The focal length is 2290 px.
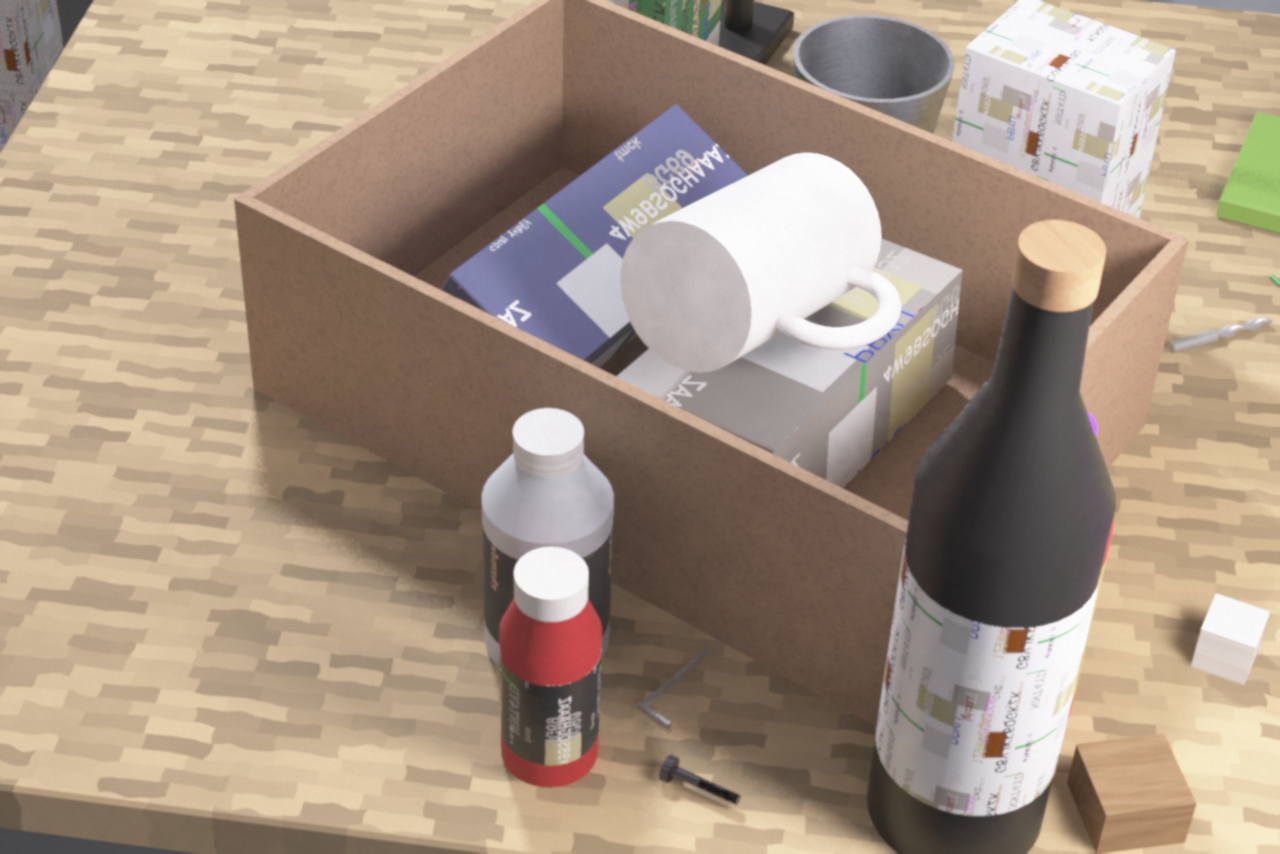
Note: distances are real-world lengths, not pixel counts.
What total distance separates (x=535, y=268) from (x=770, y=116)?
0.172 meters

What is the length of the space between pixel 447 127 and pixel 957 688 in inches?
18.76

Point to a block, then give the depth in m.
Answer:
[1230, 639], 1.033 m

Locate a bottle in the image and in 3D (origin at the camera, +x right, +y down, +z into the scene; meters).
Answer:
[550, 671], at (-0.037, 0.100, 0.939)

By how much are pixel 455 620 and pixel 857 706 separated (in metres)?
0.190

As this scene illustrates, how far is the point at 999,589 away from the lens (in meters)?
0.847

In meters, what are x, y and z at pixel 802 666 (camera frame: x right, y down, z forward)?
(0.073, 0.108, 1.029)

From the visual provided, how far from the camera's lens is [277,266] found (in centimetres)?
110.8

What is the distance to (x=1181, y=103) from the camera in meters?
1.410

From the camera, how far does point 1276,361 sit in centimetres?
122.3

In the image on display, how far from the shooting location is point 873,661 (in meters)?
0.998

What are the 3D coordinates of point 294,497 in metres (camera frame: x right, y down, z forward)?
(-0.169, 0.035, 1.119)

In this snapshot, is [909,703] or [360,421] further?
[360,421]

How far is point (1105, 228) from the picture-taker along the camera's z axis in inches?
44.08

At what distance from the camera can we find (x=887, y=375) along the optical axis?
1119mm

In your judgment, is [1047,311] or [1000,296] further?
[1000,296]

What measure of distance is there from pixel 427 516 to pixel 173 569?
0.124 m

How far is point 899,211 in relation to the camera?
1.194 m

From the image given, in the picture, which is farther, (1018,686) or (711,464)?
(711,464)
